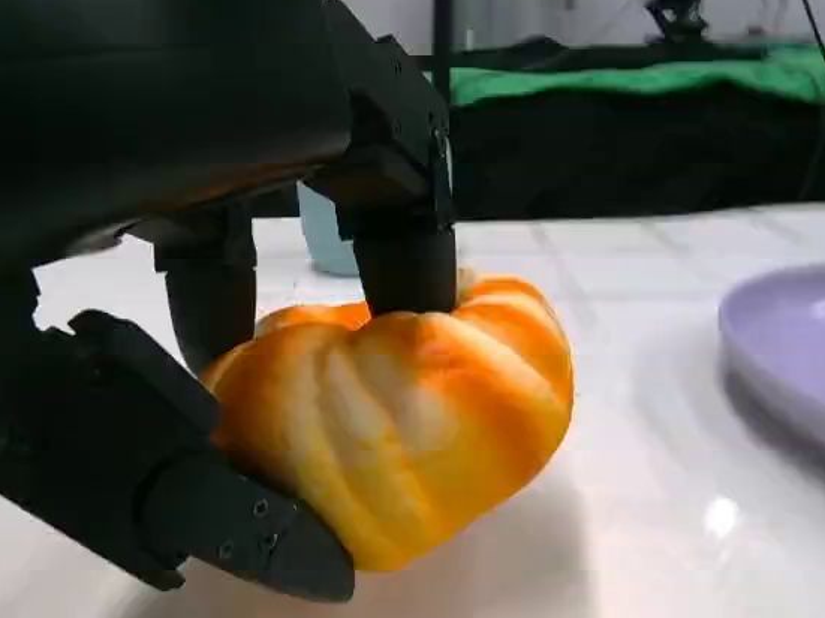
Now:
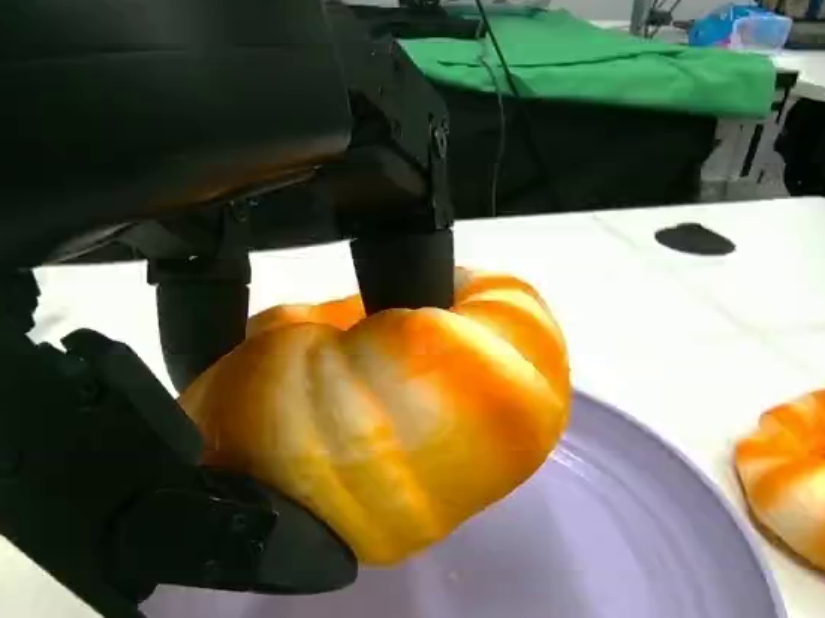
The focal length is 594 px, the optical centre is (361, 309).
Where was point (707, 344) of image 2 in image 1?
out of view
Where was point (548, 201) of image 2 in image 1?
out of view
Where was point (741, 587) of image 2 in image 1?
out of view
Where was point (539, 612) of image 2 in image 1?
out of view
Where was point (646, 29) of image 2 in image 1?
out of view
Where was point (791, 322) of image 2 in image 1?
out of view
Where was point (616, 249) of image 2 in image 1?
out of view
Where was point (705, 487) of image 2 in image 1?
out of view
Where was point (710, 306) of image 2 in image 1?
out of view
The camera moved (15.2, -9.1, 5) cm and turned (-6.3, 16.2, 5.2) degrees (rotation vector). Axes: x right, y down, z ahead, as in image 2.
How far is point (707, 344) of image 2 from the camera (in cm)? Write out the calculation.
Match in image 1: out of view, so can't triangulate
Depth by eye: about 35.9 cm
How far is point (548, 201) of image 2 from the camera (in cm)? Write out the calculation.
Match in image 1: out of view, so can't triangulate
Depth by eye: about 78.3 cm
